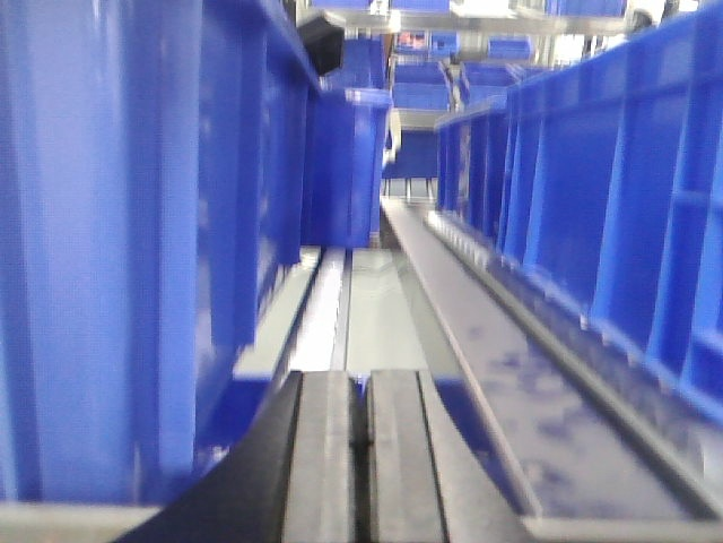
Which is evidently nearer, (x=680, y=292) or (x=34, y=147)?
(x=34, y=147)

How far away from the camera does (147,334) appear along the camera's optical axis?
0.180 meters

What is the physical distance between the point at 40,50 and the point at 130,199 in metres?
0.044

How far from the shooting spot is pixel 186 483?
19.4 centimetres

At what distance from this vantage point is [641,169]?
0.297m

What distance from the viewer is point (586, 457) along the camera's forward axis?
8.57 inches

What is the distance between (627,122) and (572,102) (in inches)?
3.37

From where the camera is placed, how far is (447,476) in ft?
0.251

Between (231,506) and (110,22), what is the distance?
128 mm

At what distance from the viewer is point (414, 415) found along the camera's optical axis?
91 mm

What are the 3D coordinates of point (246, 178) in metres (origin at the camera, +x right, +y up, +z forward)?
(-0.047, 0.032, 0.258)

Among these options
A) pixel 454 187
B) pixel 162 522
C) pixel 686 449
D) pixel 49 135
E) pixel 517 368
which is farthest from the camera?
pixel 454 187

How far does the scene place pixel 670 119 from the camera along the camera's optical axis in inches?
10.63

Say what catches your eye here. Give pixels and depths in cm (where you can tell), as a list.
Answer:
- close blue wall [103,226]: 15.8 cm
- metal lane [379,307]

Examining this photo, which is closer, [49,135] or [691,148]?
[49,135]

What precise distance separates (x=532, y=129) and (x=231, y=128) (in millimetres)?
301

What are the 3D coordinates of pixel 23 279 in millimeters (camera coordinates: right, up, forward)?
(-92, -9, 159)

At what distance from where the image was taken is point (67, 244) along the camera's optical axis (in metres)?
0.157
